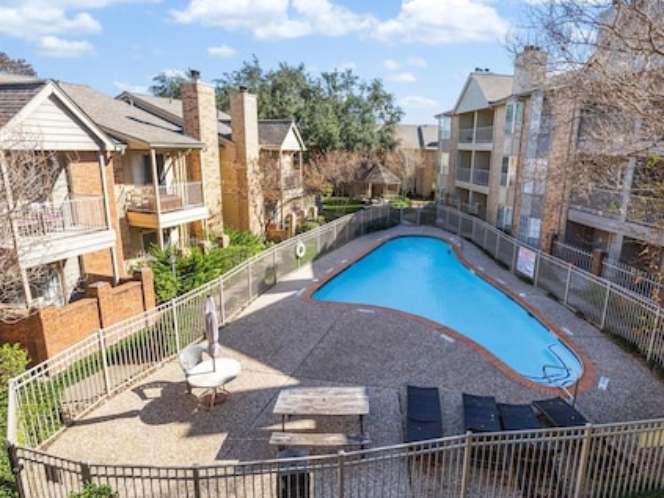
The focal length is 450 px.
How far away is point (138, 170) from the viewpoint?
18.6 meters

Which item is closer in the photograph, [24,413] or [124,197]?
[24,413]

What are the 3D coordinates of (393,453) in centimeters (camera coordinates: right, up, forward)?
(104, -334, 750)

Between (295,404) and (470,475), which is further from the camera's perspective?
(295,404)

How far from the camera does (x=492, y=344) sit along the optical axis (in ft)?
45.0

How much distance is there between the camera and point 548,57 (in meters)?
8.36

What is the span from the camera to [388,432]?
8294 millimetres

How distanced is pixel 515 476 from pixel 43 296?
13.8m

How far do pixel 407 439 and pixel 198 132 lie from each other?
16.5 m

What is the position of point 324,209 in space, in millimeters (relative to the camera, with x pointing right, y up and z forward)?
(-466, 3141, 35695)

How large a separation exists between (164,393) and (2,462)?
9.63ft

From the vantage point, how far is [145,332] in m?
10.5

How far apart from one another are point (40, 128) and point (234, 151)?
1079 cm

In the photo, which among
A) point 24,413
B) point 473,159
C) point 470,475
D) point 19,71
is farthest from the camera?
point 19,71

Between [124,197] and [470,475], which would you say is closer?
[470,475]

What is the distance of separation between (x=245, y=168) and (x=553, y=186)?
579 inches

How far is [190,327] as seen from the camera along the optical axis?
465 inches

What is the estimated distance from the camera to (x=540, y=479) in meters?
6.64

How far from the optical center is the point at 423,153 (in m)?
45.8

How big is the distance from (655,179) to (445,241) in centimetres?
1127

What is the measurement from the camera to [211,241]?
20573 mm

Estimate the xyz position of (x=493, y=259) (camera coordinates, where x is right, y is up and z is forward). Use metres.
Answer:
(7.69, -0.50, 20.68)

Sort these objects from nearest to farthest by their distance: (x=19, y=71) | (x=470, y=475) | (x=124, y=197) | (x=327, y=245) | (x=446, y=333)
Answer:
(x=470, y=475) < (x=446, y=333) < (x=124, y=197) < (x=327, y=245) < (x=19, y=71)
